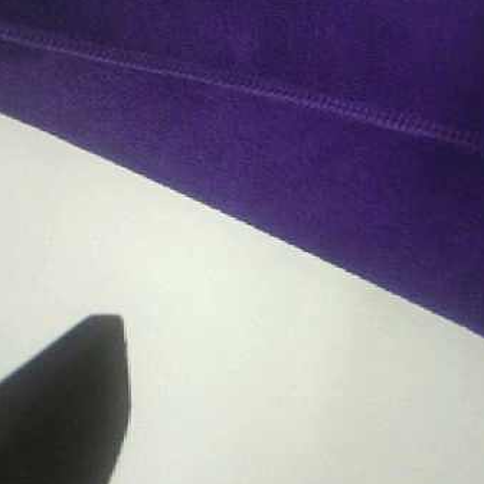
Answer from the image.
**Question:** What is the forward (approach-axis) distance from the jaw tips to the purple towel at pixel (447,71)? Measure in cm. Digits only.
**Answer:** 10.4

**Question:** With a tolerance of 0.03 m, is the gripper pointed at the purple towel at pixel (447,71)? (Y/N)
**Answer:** N

